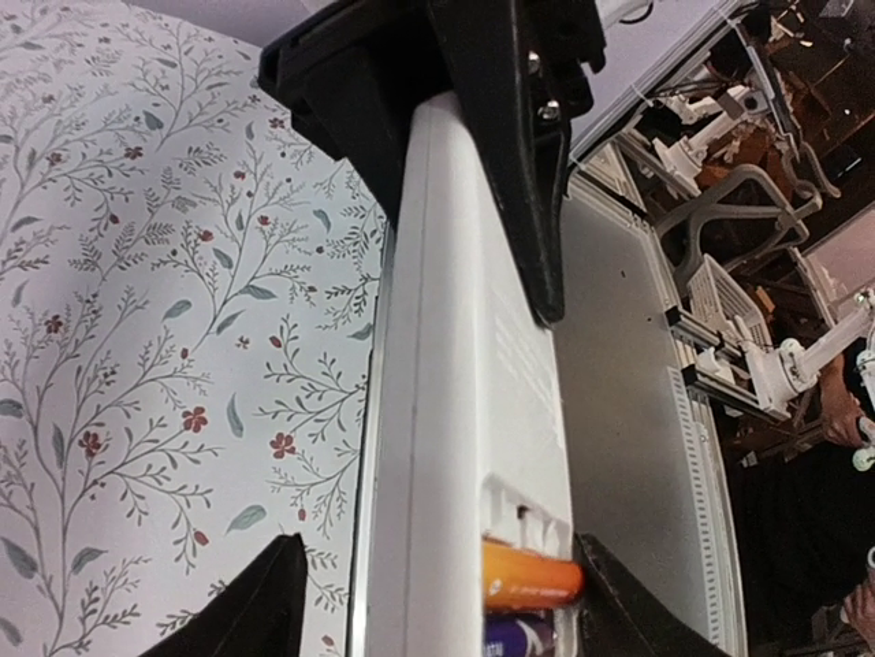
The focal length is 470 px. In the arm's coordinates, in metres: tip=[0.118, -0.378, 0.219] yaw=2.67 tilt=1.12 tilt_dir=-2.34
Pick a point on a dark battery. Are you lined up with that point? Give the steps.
Dark battery: at (517, 637)
Going straight down, the gripper lands at: (435, 562)
Gap right in the picture: about -0.006 m (measured parallel to the ground, though from here the point appears right of the landing spot)
Gap up in the picture: about -0.015 m
Picture right, in the arm's axes = (cos(yaw), sin(yaw)) = (cos(2.67), sin(2.67)) = (-0.891, 0.454)
Picture up, in the arm's axes = (-sin(yaw), cos(yaw)) = (-0.454, -0.891)
Move = gap right * picture right + gap up * picture up = -0.006 * (-0.891, 0.454) + (-0.015) * (-0.454, -0.891) = (0.012, 0.011) m
Target = tip + move = (0.118, -0.378) + (0.012, 0.011) = (0.130, -0.367) m
Length of the move = sqrt(0.012^2 + 0.011^2) = 0.016 m
Lined up (within 0.02 m)? 0.016 < 0.02, so yes
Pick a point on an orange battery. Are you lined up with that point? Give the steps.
Orange battery: at (531, 575)
Going straight down, the gripper lands at: (435, 562)
Gap right in the picture: about -0.006 m (measured parallel to the ground, though from here the point appears right of the landing spot)
Gap up in the picture: about -0.005 m
Picture right, in the arm's axes = (cos(yaw), sin(yaw)) = (cos(2.67), sin(2.67)) = (-0.891, 0.454)
Picture up, in the arm's axes = (-sin(yaw), cos(yaw)) = (-0.454, -0.891)
Move = gap right * picture right + gap up * picture up = -0.006 * (-0.891, 0.454) + (-0.005) * (-0.454, -0.891) = (0.008, 0.002) m
Target = tip + move = (0.118, -0.378) + (0.008, 0.002) = (0.126, -0.376) m
Length of the move = sqrt(0.008^2 + 0.002^2) = 0.008 m
Lined up (within 0.02 m)? 0.008 < 0.02, so yes
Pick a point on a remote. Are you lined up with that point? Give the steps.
Remote: at (465, 411)
Going straight down, the gripper lands at: (435, 562)
Gap right in the picture: about -0.024 m (measured parallel to the ground, though from here the point appears right of the landing spot)
Gap up in the picture: about 0.015 m
Picture right, in the arm's axes = (cos(yaw), sin(yaw)) = (cos(2.67), sin(2.67)) = (-0.891, 0.454)
Picture up, in the arm's axes = (-sin(yaw), cos(yaw)) = (-0.454, -0.891)
Move = gap right * picture right + gap up * picture up = -0.024 * (-0.891, 0.454) + 0.015 * (-0.454, -0.891) = (0.015, -0.024) m
Target = tip + move = (0.118, -0.378) + (0.015, -0.024) = (0.133, -0.402) m
Length of the move = sqrt(0.015^2 + (-0.024)^2) = 0.028 m
Lined up (within 0.02 m)? 0.028 >= 0.02, so no
